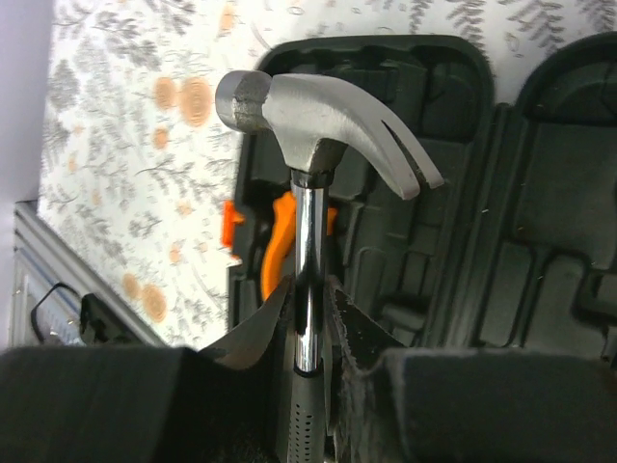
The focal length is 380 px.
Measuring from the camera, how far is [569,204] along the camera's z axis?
0.165 metres

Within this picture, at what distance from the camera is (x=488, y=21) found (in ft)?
0.610

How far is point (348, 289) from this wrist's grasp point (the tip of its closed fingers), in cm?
8.6

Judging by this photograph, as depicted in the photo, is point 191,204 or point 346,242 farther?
point 191,204

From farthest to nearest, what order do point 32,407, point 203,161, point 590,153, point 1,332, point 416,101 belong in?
point 1,332, point 203,161, point 416,101, point 590,153, point 32,407

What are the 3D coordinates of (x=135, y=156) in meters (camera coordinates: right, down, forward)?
(-0.169, -0.076, 0.359)

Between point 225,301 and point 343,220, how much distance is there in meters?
0.145

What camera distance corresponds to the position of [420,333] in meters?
0.206

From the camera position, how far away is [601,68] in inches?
5.93

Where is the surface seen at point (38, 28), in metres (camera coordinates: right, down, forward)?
(-0.311, -0.236, 0.425)

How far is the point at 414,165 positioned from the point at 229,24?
24.2cm

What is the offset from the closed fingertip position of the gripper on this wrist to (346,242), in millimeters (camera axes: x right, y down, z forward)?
(22, -14, 81)

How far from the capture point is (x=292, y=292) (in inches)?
4.82

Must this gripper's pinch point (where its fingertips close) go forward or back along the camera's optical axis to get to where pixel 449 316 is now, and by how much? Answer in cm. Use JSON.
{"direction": "forward", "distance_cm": 3.8}

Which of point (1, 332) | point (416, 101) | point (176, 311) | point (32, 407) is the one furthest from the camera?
point (1, 332)

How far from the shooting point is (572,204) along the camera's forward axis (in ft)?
0.539

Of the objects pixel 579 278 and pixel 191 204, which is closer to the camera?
pixel 579 278

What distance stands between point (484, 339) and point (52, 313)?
0.544 meters

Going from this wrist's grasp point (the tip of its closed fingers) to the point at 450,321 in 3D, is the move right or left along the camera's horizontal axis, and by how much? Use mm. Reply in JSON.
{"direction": "right", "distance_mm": 70}

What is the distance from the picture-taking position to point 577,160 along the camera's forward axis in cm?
16.2

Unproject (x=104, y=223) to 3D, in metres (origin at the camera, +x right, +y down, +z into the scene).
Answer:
(-0.225, -0.014, 0.406)

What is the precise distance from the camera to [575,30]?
6.63 inches

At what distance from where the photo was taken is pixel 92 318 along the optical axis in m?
0.433

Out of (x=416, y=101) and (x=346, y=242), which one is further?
(x=346, y=242)

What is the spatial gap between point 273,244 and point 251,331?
15.9 centimetres

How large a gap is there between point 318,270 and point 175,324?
284mm
